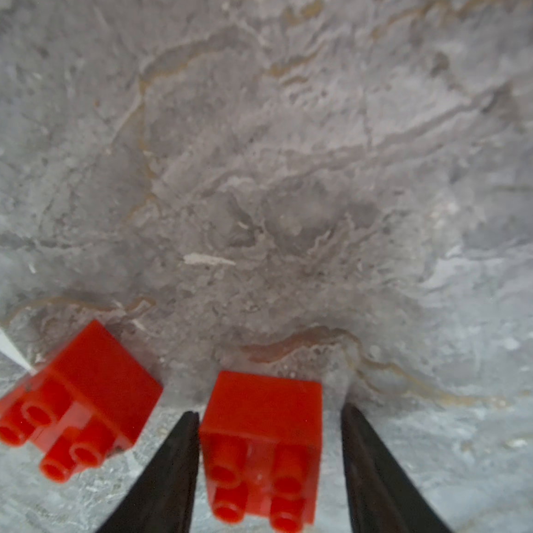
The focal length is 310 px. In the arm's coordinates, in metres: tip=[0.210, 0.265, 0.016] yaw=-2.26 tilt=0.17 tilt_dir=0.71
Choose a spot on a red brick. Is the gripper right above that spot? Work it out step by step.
Red brick: pixel (260, 440)
Where the gripper would land: (276, 428)
Gap right in the image ≈ -0.002 m
Gap up in the image ≈ 0.014 m, ignoring height (the point only appears below the landing spot because of the viewpoint)
Image right, in the arm's axes = (cos(yaw), sin(yaw)) = (cos(-2.26), sin(-2.26)) = (-0.636, -0.772)
Image up, in the arm's axes = (-sin(yaw), cos(yaw)) = (0.772, -0.636)
Move = gap right × image right + gap up × image up = -0.002 × (-0.636, -0.772) + 0.014 × (0.772, -0.636) = (0.012, -0.007) m
New position = tip + move = (0.210, 0.265) + (0.012, -0.007) = (0.222, 0.258) m
Distance to move = √(0.012² + (-0.007)²) = 0.014 m
Lined up (within 0.02 m)? 0.014 < 0.02, so yes
